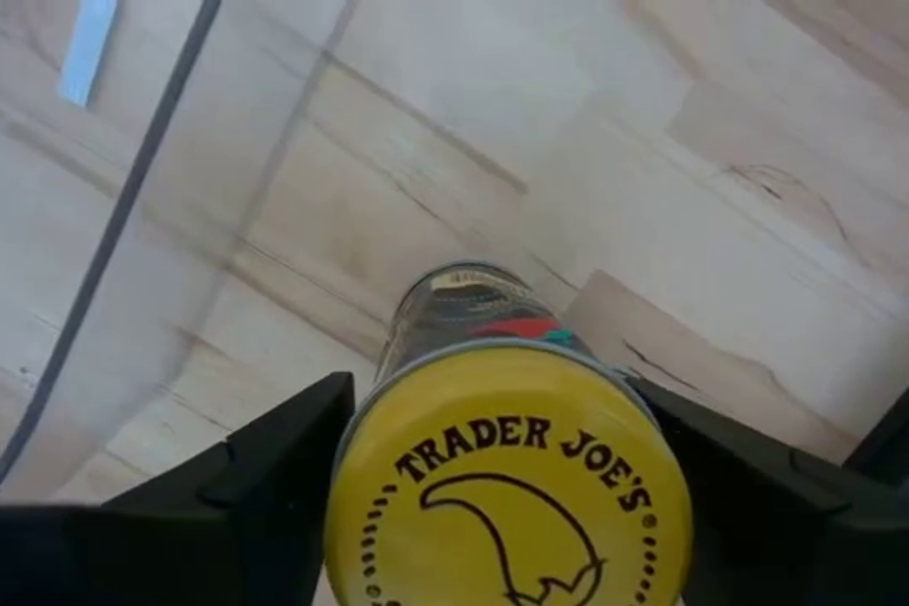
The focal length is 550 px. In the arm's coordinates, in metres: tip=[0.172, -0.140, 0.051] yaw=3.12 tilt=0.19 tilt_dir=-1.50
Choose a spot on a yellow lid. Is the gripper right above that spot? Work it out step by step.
Yellow lid: pixel (509, 489)
Going straight down, the gripper lands at: (491, 398)
Offset right in the image ≈ -0.001 m
Offset up in the image ≈ 0.003 m
Image right, in the arm's axes = (cos(yaw), sin(yaw)) = (cos(3.12), sin(3.12)) = (-1.000, 0.022)
Image up, in the arm's axes = (-sin(yaw), cos(yaw)) = (-0.022, -1.000)
Move = offset right · image right + offset up · image up = -0.001 · (-1.000, 0.022) + 0.003 · (-0.022, -1.000) = (0.001, -0.003) m
Goal = tip + move = (0.172, -0.140) + (0.001, -0.003) = (0.173, -0.143) m
Length of the move = √(0.001² + (-0.003)²) = 0.003 m
Lined up (within 0.02 m)? 0.003 < 0.02, so yes
